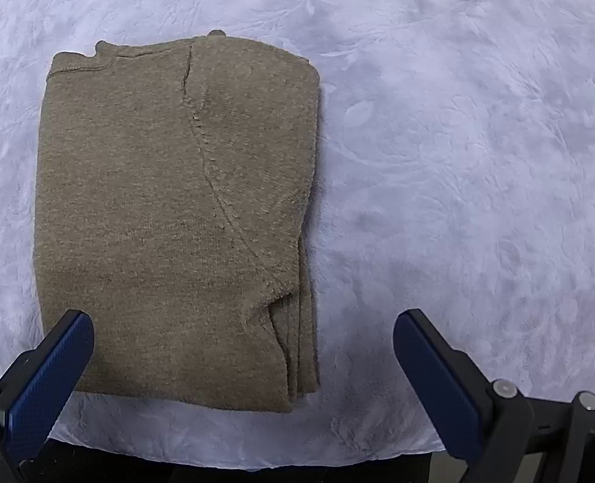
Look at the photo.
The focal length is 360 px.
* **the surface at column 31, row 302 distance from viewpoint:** 27 cm
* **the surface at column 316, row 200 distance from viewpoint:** 25 cm
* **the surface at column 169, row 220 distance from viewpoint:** 21 cm
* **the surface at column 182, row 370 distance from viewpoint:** 22 cm
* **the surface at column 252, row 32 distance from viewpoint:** 26 cm
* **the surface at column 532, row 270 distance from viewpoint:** 23 cm
